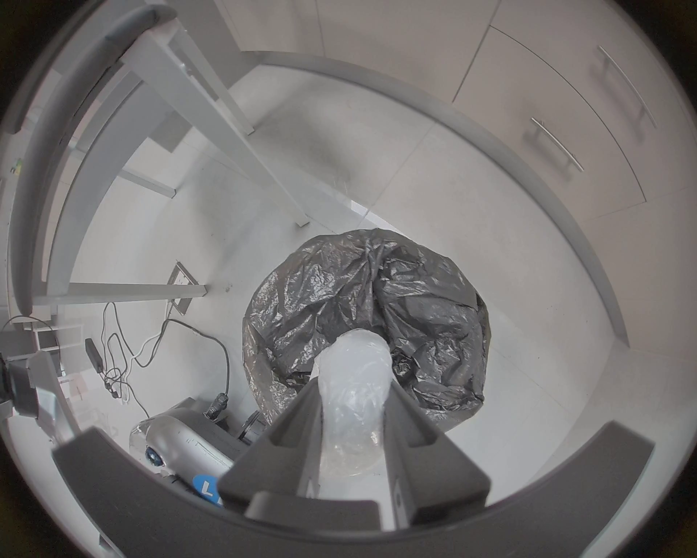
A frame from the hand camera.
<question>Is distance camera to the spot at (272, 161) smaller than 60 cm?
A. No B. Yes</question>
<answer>B. Yes</answer>
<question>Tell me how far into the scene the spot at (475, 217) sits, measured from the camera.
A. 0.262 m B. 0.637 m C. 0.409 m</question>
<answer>C. 0.409 m</answer>
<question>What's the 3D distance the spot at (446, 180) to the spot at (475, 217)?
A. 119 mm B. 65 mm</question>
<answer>A. 119 mm</answer>
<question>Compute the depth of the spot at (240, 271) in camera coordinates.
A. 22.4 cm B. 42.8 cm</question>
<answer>B. 42.8 cm</answer>
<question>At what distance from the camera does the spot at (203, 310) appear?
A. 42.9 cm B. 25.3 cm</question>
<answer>A. 42.9 cm</answer>
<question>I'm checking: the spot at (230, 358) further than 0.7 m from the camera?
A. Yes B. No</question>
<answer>B. No</answer>
